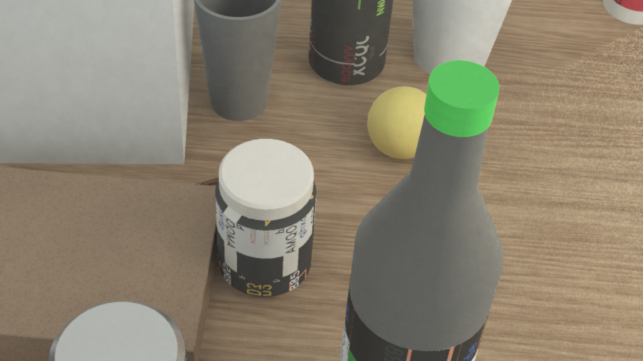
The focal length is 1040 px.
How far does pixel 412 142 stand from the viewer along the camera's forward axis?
0.79 metres

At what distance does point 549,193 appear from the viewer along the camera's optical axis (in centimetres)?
80.6

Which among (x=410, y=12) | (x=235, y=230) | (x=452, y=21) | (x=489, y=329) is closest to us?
(x=235, y=230)

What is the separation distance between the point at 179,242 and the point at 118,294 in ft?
0.19

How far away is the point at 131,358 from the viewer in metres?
0.56

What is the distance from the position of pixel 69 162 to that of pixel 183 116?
9.6 centimetres

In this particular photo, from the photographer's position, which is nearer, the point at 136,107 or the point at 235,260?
the point at 235,260

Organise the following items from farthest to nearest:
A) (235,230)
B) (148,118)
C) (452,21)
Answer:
(452,21) → (148,118) → (235,230)

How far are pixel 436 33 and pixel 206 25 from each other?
0.20m

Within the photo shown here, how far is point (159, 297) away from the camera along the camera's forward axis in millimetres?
683

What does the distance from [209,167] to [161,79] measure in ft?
0.31

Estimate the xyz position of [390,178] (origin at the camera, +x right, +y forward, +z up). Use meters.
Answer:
(0.054, 0.807, 0.001)

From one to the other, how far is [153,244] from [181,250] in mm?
20

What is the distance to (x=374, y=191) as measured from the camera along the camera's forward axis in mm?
798

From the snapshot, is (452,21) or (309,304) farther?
(452,21)

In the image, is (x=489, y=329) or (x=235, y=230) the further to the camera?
(x=489, y=329)

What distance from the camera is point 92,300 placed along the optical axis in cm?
67.9

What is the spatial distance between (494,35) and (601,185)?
15.2cm

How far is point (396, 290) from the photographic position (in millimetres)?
502

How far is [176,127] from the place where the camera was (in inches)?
30.54

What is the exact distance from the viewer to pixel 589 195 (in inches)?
31.74

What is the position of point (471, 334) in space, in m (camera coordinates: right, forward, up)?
(0.077, 0.533, -0.079)

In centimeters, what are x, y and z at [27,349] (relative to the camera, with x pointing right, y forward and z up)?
(-19.0, 67.0, -11.0)
